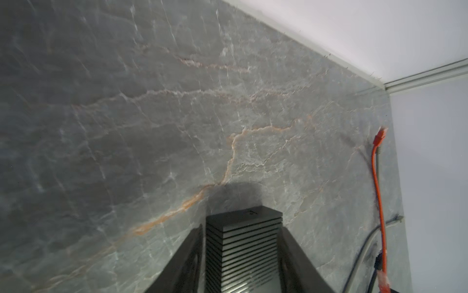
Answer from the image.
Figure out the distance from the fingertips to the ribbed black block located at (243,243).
3.8 cm away.
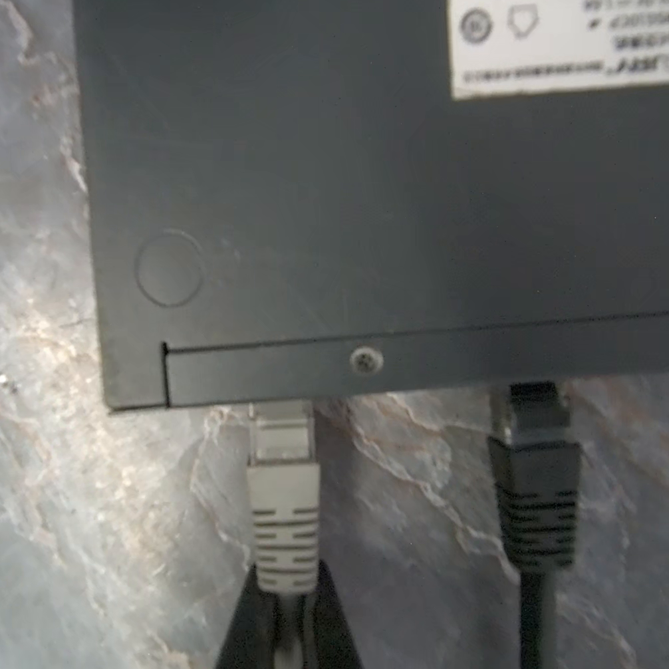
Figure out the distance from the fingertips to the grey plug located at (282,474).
3.1 cm away.
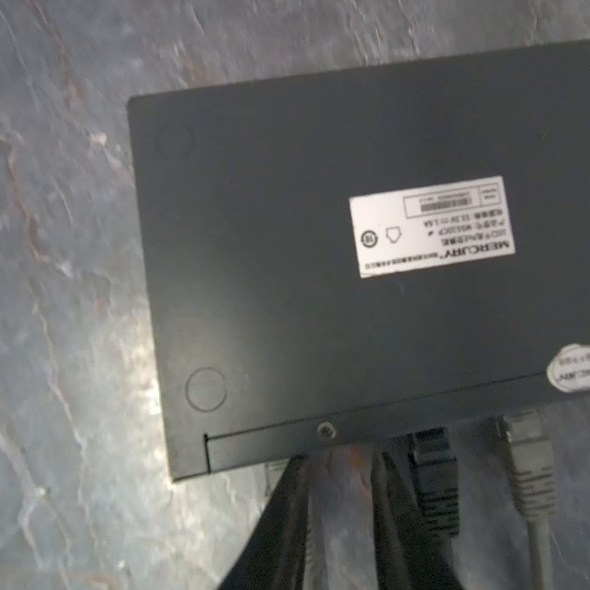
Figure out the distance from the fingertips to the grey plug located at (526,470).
6.0 cm away.
